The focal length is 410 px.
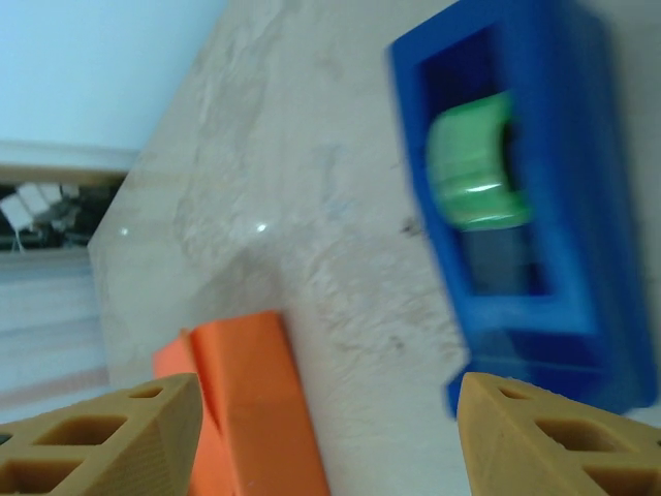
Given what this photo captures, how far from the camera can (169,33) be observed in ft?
1.434

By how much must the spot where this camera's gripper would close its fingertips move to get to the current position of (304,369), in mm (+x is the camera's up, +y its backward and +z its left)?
(-64, -226, 20)

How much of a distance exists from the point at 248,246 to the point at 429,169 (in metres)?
0.251

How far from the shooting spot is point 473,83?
14.2 cm

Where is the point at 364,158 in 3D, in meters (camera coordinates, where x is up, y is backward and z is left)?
(0.055, -0.259, -0.023)

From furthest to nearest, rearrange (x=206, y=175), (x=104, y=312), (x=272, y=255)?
(x=104, y=312) → (x=206, y=175) → (x=272, y=255)

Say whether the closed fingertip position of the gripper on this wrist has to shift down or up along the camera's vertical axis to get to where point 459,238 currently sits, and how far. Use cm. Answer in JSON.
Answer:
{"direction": "up", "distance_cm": 3.7}

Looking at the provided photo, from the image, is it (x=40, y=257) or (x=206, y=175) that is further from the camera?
(x=40, y=257)

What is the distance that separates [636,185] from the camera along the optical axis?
155 millimetres

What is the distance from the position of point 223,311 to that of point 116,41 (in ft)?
1.012

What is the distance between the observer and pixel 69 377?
77.6 centimetres

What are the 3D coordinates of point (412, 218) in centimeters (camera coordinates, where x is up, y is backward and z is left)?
(1.6, -23.5, -4.9)

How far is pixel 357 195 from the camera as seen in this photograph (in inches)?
10.47

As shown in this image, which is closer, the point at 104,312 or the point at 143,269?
the point at 143,269

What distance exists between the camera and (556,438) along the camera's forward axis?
2.86 inches

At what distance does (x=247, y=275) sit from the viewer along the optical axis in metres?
0.375

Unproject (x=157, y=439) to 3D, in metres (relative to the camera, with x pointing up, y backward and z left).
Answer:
(-0.035, -0.072, 0.030)

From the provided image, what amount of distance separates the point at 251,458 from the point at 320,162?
0.690ft

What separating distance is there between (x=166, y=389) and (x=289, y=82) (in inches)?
10.87

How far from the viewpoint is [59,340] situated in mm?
784

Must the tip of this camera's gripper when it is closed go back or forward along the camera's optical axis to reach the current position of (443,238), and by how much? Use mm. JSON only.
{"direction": "forward", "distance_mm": 57}

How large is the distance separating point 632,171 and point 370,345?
0.560 feet

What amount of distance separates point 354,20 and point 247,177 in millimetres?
162

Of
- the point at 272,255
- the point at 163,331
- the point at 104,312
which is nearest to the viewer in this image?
the point at 272,255

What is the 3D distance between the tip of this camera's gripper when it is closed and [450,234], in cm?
8.0

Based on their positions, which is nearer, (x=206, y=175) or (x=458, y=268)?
(x=458, y=268)

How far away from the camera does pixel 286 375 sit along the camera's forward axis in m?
0.313
